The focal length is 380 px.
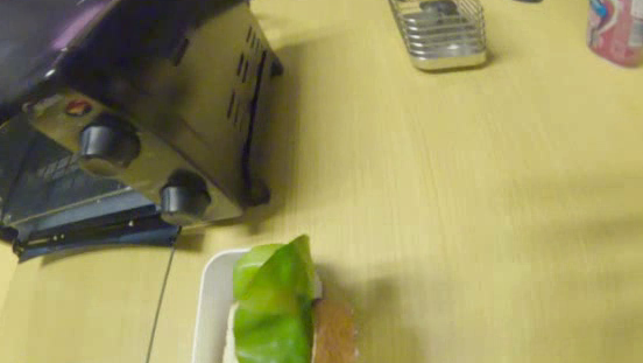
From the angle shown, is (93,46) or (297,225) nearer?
(93,46)

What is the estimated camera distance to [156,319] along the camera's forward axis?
10.81 inches

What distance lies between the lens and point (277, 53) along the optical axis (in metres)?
0.46

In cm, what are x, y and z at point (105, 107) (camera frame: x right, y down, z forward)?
(-11.1, -5.1, 17.8)

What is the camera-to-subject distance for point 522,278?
0.23 meters

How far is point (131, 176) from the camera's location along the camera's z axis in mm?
237

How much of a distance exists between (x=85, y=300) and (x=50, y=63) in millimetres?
272

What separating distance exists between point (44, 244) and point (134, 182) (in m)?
0.20

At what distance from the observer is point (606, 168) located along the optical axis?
258mm

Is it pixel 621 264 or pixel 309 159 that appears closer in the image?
pixel 621 264

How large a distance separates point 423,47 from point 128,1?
255 mm

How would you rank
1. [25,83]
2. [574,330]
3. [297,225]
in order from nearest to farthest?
1. [25,83]
2. [574,330]
3. [297,225]

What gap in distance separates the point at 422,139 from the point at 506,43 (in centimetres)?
20.3

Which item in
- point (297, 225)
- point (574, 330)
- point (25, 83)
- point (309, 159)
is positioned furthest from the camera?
point (309, 159)

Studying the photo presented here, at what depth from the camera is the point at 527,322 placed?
20.5 cm

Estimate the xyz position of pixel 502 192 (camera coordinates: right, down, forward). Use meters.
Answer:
(0.137, 0.003, 0.269)

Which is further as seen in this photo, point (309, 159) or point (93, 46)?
point (309, 159)

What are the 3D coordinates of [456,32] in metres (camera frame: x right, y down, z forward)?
(0.124, -0.168, 0.321)

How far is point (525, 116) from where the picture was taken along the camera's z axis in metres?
0.31

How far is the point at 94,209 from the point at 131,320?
0.12 m

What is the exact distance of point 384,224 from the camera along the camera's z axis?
276 millimetres

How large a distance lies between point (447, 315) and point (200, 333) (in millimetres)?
168

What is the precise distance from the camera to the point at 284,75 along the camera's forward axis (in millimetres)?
426
